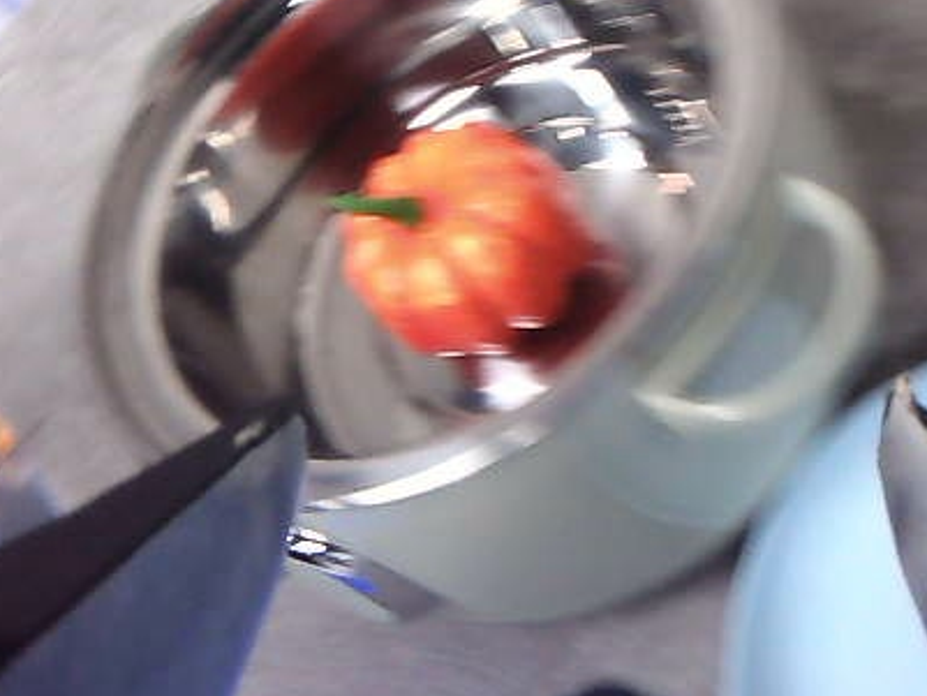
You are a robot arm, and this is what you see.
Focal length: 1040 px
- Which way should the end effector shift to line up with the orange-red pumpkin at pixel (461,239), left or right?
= left
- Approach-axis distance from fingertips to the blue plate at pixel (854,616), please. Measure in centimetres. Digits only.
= 14.3
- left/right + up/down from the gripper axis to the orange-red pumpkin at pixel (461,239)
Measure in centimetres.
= left: 4.2, down: 5.5
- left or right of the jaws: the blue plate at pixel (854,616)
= right
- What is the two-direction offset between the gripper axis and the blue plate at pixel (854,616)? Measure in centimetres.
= right: 8.1, down: 16.0
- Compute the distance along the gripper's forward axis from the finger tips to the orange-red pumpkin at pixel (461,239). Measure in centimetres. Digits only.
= 19.5
